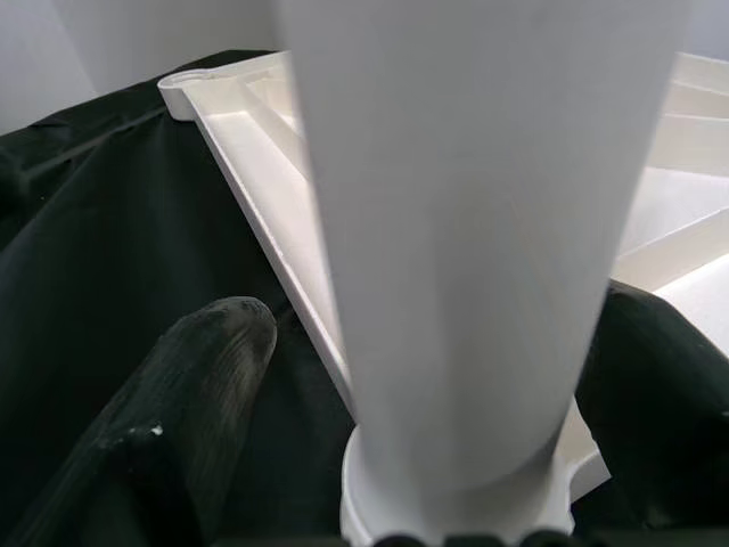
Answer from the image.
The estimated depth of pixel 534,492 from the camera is 7.4 cm.
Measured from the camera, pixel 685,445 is 6.0 cm away.
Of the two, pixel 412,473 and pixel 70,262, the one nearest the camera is pixel 412,473.
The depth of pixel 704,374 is 6.0 cm.
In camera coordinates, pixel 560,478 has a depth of 8.2 cm.
